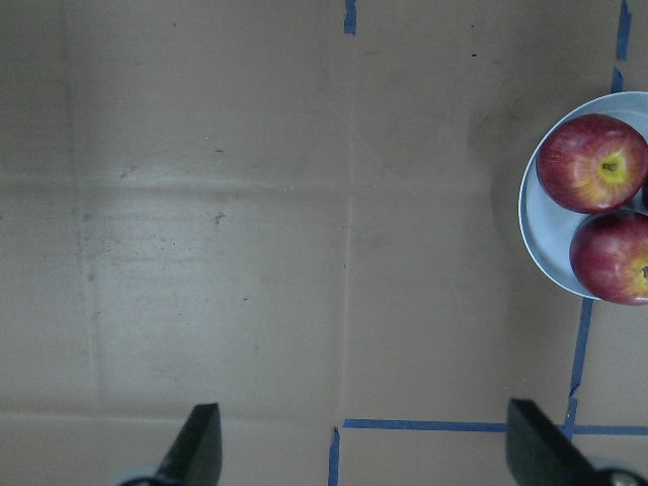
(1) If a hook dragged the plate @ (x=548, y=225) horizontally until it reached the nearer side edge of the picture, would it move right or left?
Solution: Right.
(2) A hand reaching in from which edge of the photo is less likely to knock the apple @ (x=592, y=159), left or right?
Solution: Left.
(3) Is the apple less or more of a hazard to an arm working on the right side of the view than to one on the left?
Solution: More.
